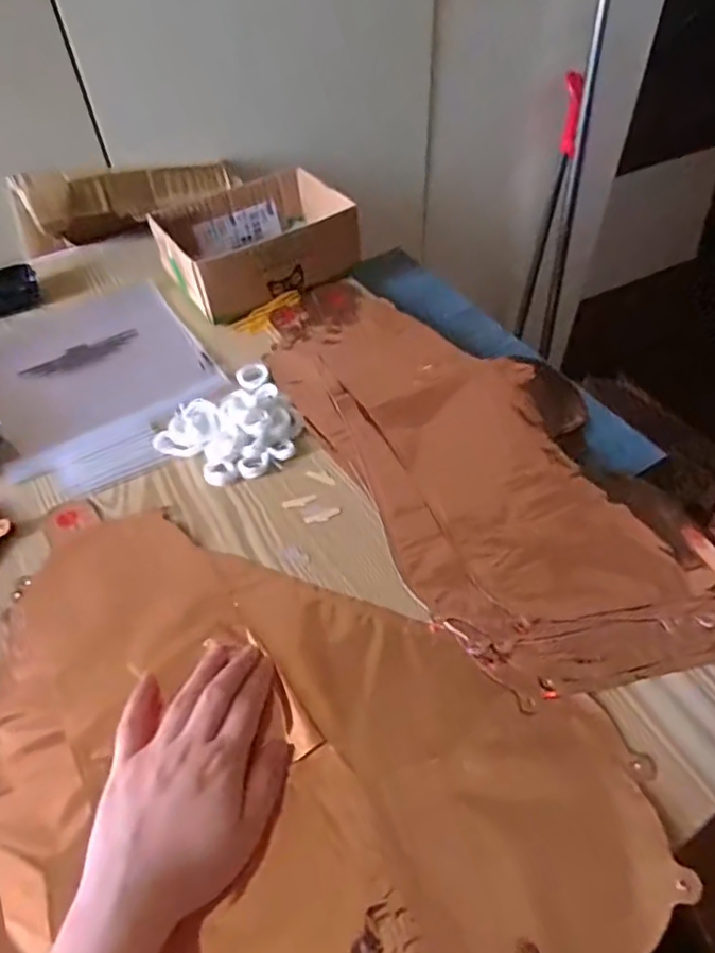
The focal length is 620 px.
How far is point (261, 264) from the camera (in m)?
0.62
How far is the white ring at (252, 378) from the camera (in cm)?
56.2
